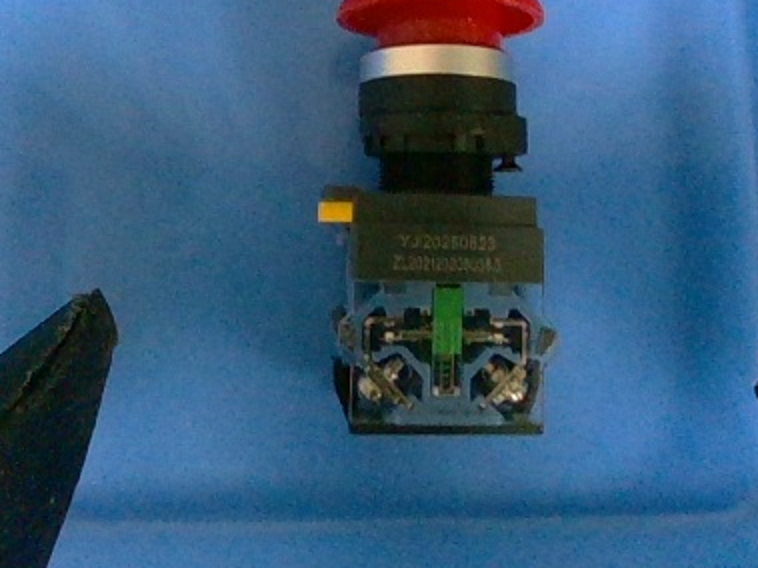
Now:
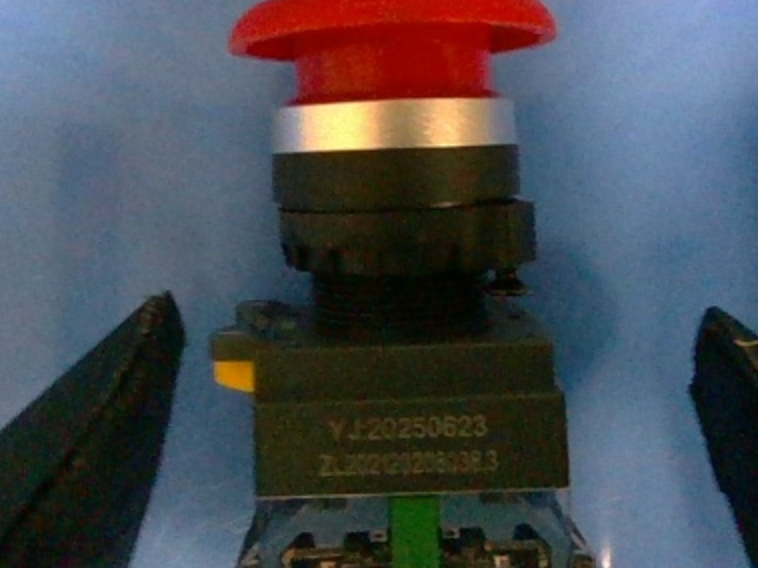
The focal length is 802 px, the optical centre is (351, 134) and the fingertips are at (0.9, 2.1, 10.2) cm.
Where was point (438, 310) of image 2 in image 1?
[466, 178]
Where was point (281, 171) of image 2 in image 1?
[366, 91]
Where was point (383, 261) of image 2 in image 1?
[435, 143]
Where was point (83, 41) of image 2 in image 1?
[210, 13]
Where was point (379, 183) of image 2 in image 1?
[432, 94]
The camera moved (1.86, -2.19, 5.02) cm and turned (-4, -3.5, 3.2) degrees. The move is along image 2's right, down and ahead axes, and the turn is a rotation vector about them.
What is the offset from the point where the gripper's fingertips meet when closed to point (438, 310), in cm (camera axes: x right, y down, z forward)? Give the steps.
Same point in image 1: (466, 178)
Lens distortion: small
Corrected for the turn = (466, 178) rotated by (4, 3.5, -3.2) degrees = (517, 114)
Shift in y = 114 - 310 = -196 px
Pixels from centre = 114 - 134 = -20 px
Depth = (focal length × move down - pixels from centre × move ahead) / shift = (802 × (-2.19) - (-20) × 5.02) / (-196) = (-1756.38 - (-100.4)) / (-196) = -1655.98 / (-196) = 8.4 cm
Right of the camera = (x - centre x) × depth / focal length = (438 - 351) × 8.4 / 802 = 0.9 cm
Down from the camera = (y - centre y) × depth / focal length = (310 - 134) × 8.4 / 802 = 1.8 cm
Offset = (right, down, depth) - fingertips = (0.9, 1.8, 8.4) - (0.9, 2.1, 10.2) = (0.0, -0.3, -1.8) cm
Is that point where the fingertips would close? maybe
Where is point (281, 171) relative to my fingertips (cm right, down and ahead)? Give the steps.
Same point in image 1: (366, 91)
Lens distortion: small
Corrected for the turn = (366, 91) rotated by (4, 3.5, -3.2) degrees = (411, 32)
Shift in y = 32 - 171 = -139 px
Pixels from centre = 32 - 134 = -102 px
Depth = (focal length × move down - pixels from centre × move ahead) / shift = (802 × (-2.19) - (-102) × 5.02) / (-139) = (-1756.38 - (-512.04)) / (-139) = -1244.34 / (-139) = 9.0 cm
Right of the camera = (x - centre x) × depth / focal length = (281 - 351) × 9.0 / 802 = -0.8 cm
Down from the camera = (y - centre y) × depth / focal length = (171 - 134) × 9.0 / 802 = 0.4 cm
Offset = (right, down, depth) - fingertips = (-0.8, 0.4, 9.0) - (0.9, 2.1, 10.2) = (-1.7, -1.7, -1.2) cm
Is that point where the fingertips would close? no
